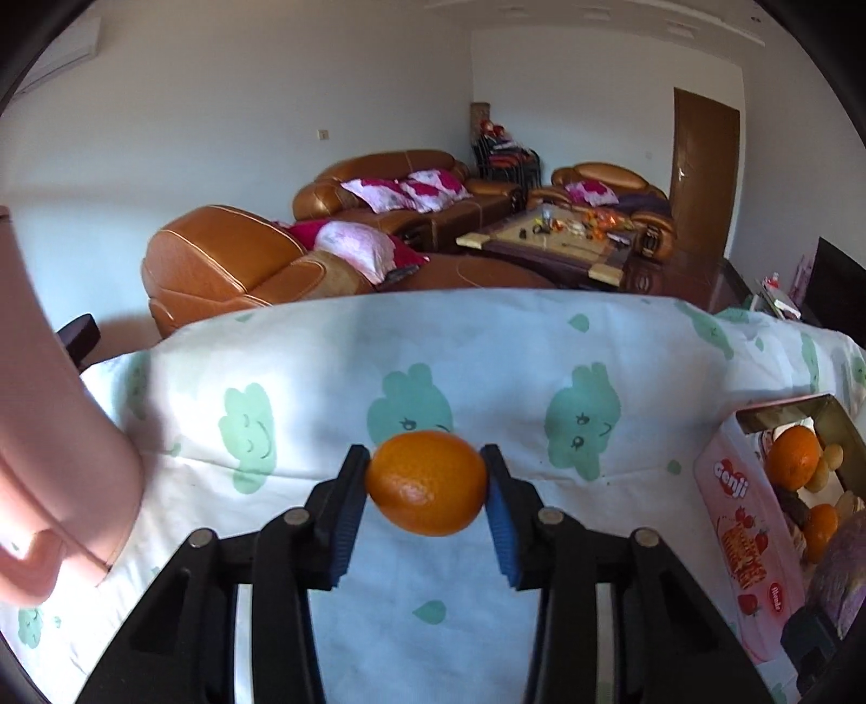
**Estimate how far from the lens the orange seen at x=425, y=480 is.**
about 0.096 meters

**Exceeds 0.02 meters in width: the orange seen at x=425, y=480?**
yes

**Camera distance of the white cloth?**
about 0.110 meters

